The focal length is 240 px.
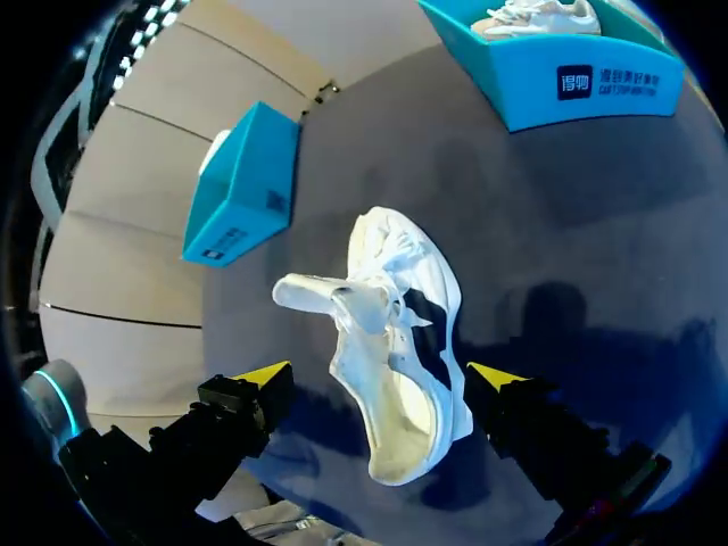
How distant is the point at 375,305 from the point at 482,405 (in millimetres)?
99

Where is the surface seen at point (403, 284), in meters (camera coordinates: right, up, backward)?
(0.021, -0.005, -0.216)

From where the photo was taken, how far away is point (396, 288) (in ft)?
0.651

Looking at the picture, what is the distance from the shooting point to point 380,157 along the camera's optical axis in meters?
0.342

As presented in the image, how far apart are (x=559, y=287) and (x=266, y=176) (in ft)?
1.622

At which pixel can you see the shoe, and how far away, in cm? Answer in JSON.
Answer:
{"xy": [398, 342], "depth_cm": 17.2}

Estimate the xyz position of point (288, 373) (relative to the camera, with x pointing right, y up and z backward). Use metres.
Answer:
(-0.043, -0.044, -0.100)

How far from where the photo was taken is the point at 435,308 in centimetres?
22.1

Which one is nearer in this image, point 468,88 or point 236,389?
point 236,389

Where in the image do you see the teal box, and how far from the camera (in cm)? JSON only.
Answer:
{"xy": [245, 182], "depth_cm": 35.0}

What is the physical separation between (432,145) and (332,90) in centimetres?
227.3

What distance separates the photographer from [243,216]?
0.376 m

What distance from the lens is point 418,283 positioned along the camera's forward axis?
0.224m

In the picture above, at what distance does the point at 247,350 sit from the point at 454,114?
0.620m

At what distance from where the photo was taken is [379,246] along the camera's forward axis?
232 millimetres

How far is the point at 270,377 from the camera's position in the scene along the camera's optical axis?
8.4 cm

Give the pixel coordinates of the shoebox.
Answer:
(575,79)

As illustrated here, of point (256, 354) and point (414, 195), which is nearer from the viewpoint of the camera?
point (414, 195)

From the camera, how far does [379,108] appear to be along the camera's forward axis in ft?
1.193

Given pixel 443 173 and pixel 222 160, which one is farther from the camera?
pixel 222 160
